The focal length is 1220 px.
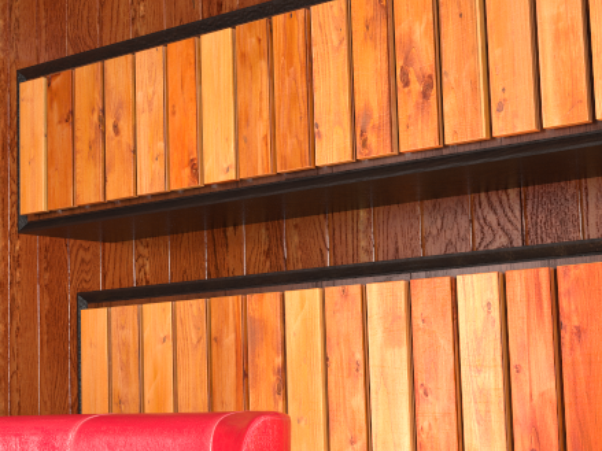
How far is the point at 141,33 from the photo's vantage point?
3064mm

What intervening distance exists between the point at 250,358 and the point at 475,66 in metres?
0.71

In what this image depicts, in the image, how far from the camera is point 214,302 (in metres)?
2.42

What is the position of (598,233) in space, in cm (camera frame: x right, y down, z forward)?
(56, 2, 228)

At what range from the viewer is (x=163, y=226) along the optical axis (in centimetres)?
279

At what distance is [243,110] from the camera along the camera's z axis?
242cm

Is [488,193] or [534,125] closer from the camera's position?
[534,125]

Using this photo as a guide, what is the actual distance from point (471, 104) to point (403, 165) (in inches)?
7.1

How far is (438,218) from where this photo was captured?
98.1 inches

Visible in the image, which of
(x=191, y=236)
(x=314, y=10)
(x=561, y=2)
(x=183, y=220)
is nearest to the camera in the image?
(x=561, y=2)

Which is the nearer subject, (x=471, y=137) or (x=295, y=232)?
(x=471, y=137)

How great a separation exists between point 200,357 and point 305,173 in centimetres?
43

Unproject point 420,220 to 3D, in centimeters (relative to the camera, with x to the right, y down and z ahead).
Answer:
(25, -1, 252)

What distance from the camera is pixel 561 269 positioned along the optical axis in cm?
197

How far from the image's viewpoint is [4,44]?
11.1 feet

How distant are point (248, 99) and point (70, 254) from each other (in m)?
0.95

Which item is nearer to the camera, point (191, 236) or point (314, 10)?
point (314, 10)

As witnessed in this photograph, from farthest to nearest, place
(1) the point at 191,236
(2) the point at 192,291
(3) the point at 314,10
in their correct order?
(1) the point at 191,236 > (2) the point at 192,291 > (3) the point at 314,10

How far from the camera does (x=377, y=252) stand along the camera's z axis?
2574 mm

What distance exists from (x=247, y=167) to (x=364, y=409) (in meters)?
0.54

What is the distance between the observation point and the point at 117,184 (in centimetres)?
262

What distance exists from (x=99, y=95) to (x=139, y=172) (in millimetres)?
220

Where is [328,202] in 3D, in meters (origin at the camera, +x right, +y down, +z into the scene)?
(0.06, -0.05, 2.49)
